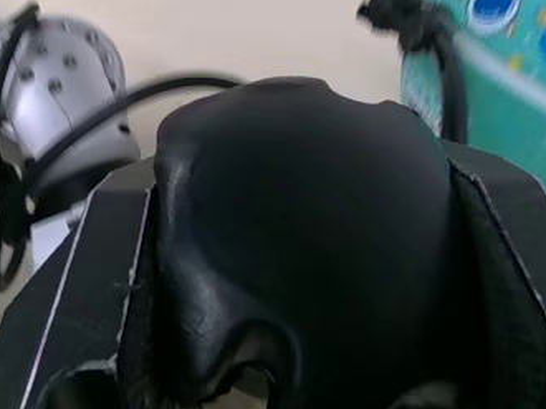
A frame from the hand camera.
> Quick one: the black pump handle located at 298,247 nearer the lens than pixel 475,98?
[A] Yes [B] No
[A] Yes
